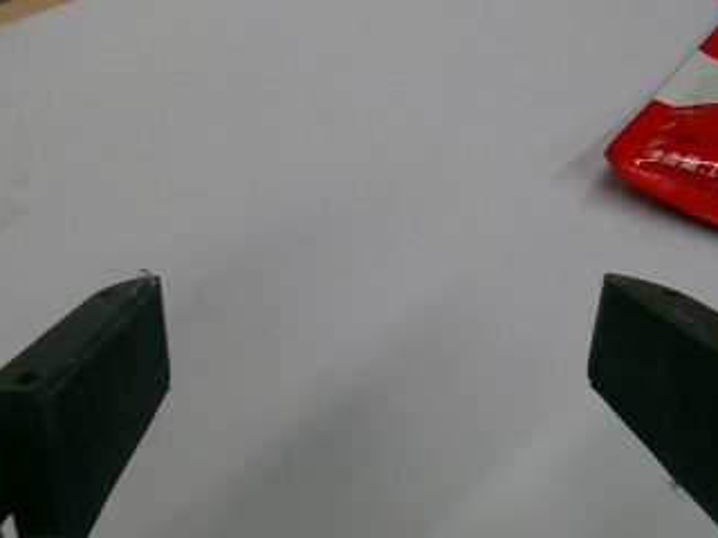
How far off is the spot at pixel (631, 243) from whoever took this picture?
18.8 centimeters
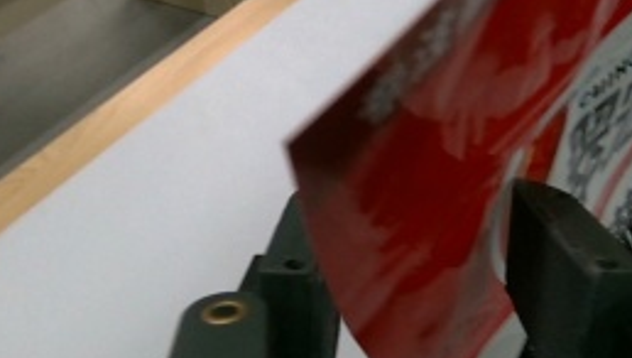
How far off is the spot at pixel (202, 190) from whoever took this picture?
36.4 centimeters
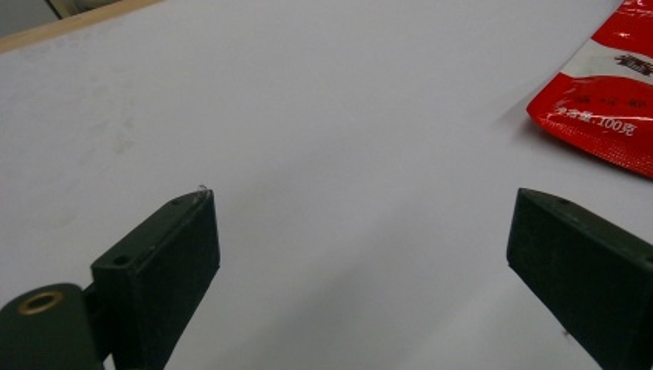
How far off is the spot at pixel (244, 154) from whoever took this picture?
20.2 centimeters
